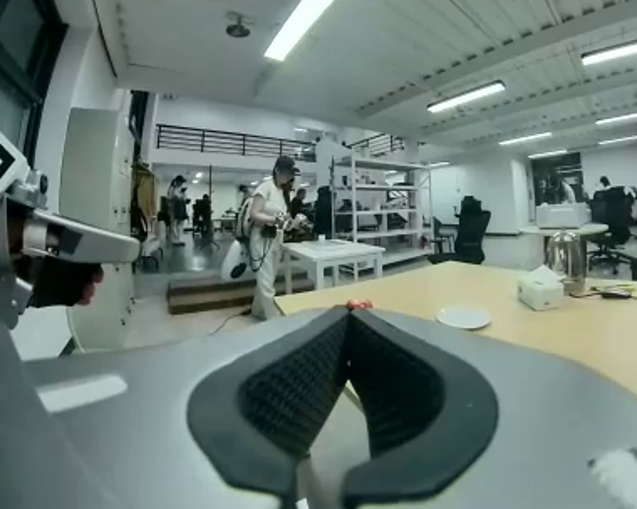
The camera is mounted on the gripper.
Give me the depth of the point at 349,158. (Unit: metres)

Roughly 3.661 m.

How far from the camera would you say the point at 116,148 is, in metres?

1.650 m.

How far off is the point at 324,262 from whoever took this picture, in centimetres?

Approximately 171.4 cm.

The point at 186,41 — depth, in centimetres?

It's 195.9 cm away.

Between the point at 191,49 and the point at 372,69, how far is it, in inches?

Straight line: 87.7 in.

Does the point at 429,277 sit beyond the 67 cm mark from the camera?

yes

